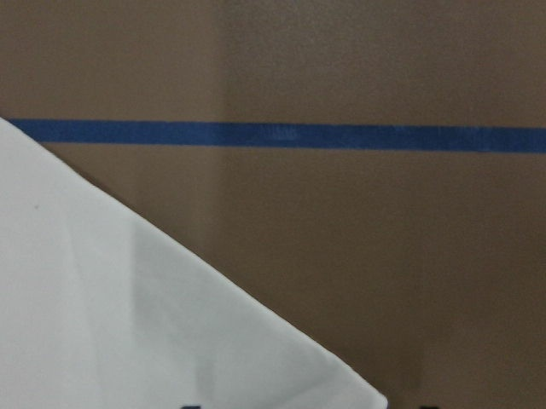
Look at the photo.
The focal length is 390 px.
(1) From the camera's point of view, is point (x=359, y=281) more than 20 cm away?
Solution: No.
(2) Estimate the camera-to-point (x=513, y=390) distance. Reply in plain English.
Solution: Estimated at 16.1 cm.
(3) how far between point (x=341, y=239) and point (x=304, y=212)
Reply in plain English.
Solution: The distance is about 1.9 cm.
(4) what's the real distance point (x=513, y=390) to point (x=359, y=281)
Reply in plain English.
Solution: They're about 7.7 cm apart.
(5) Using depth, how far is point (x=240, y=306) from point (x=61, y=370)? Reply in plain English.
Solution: Just about 8.4 cm.
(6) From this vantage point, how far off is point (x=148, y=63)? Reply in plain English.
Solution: It's roughly 17.0 cm from the lens.
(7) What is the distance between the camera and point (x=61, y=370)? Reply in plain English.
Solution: 17.2 cm.
